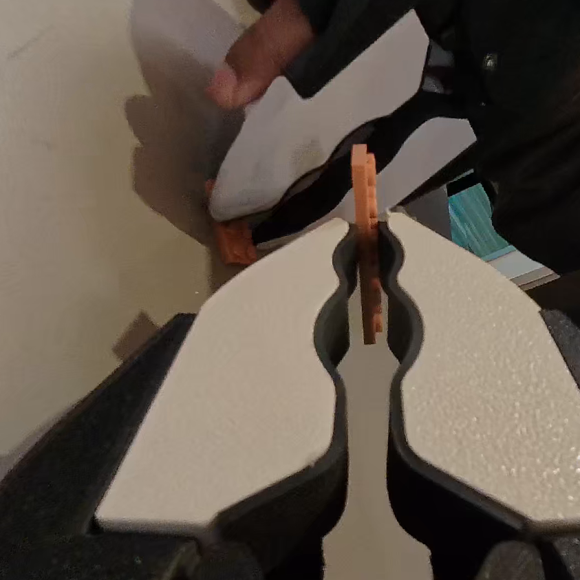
Estimate the real-world distance between the point at <151, 359> and the point at <167, 215>. No need to be exact. Tell me briefly.
=> Roughly 0.10 m in a straight line.
Say how far the point at <269, 152> is from the point at <54, 498>. No need to be exact. Tell me briefly.
=> Around 0.12 m, point to point.
I'm trying to tell which is farther from the camera, the point at <151, 359> or the point at <539, 27>. Tell me briefly.
=> It would be the point at <539, 27>.
